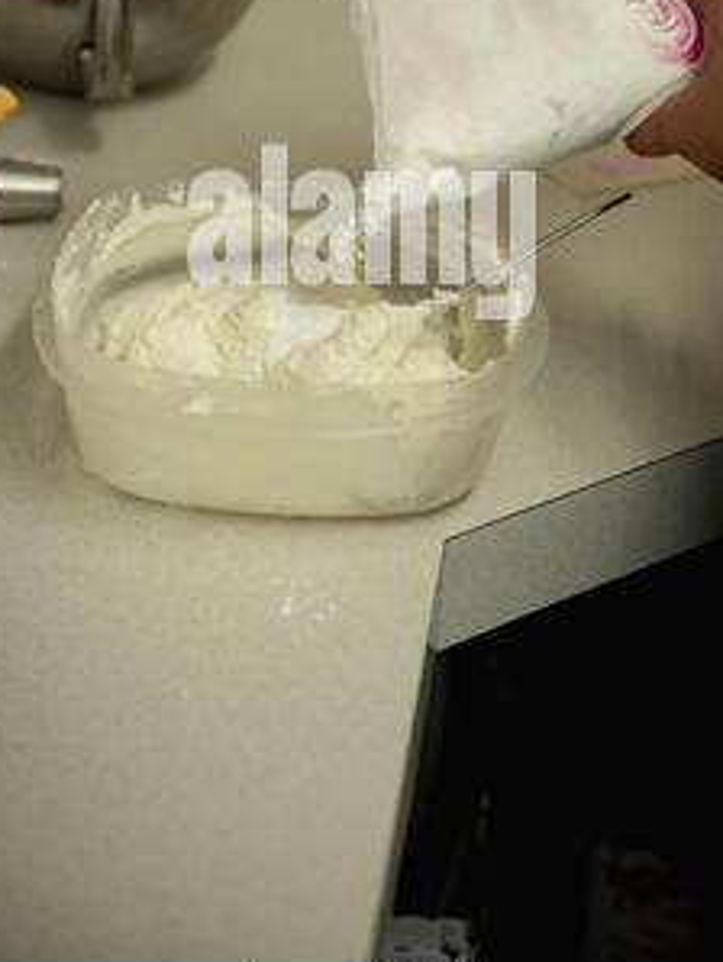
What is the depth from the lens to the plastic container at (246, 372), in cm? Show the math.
Opposite edges: (34, 310), (496, 440)
Physical span parallel to the image plane ~ 21.0 cm
Span in the image = sqrt((496 - 34)**2 + (440 - 310)**2) = 480 px
Focal length ~ 1460 px
Depth = focal length * physical span / span in the image = 1460 * 21.0 / 480 = 63.9 cm
